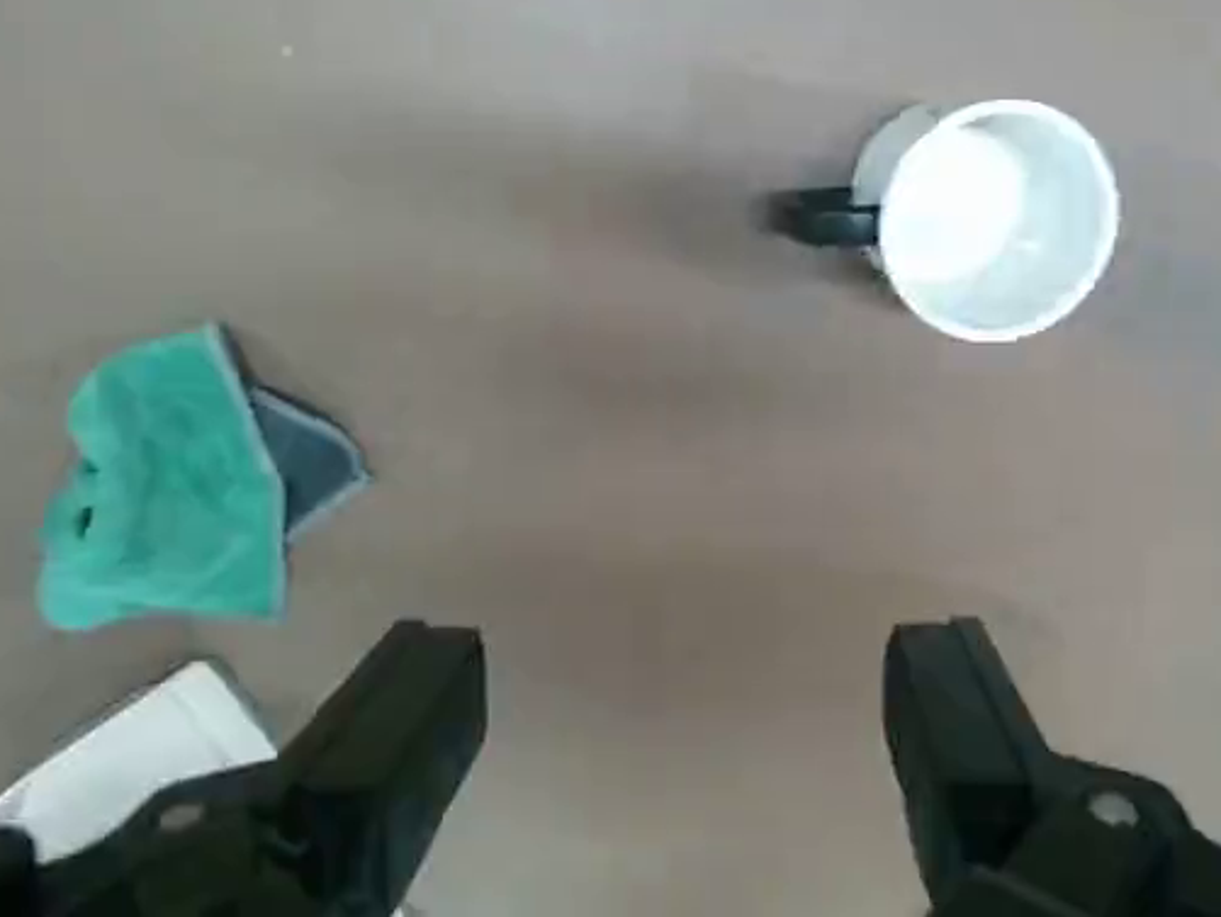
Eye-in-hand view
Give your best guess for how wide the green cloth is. Just about 0.092 m.
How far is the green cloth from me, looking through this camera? Maybe 0.414 m.
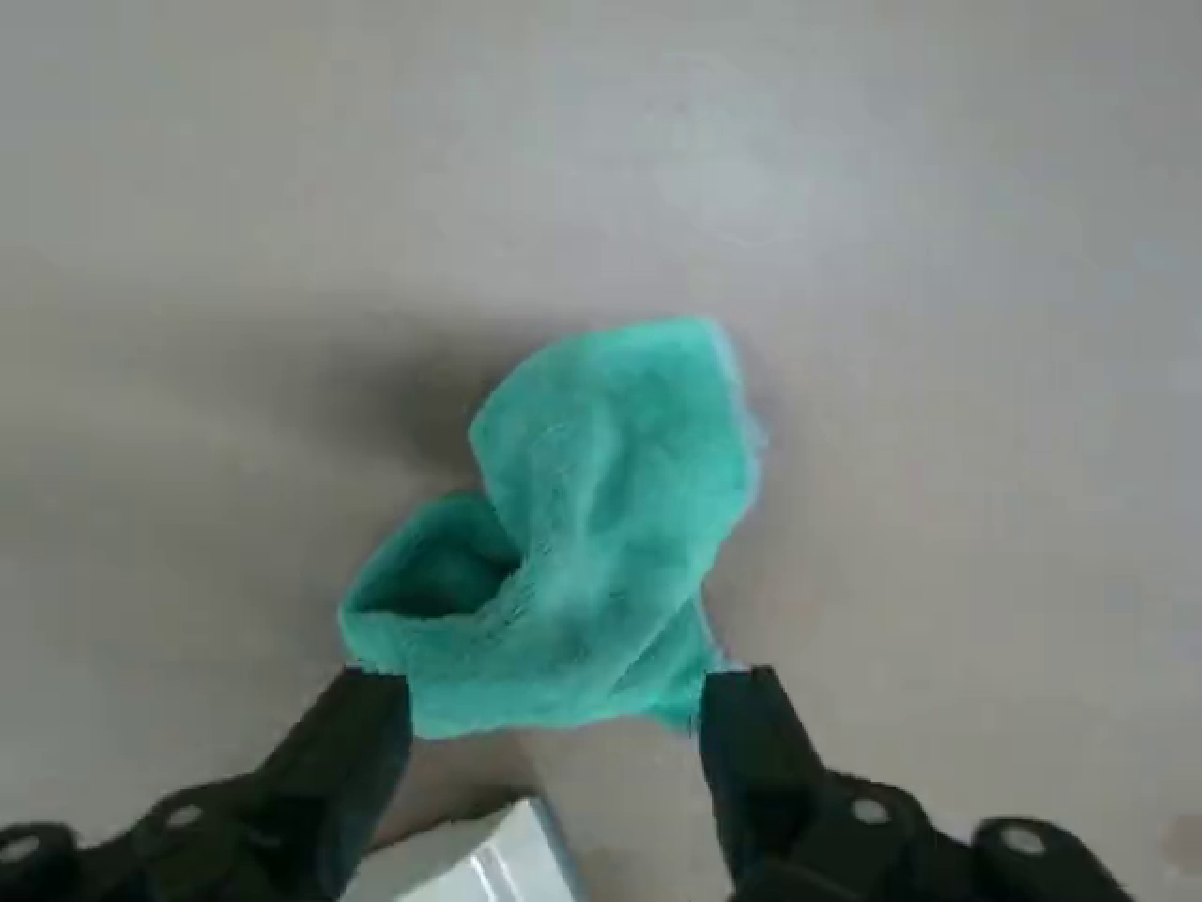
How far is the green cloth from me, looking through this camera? Maybe 0.187 m.
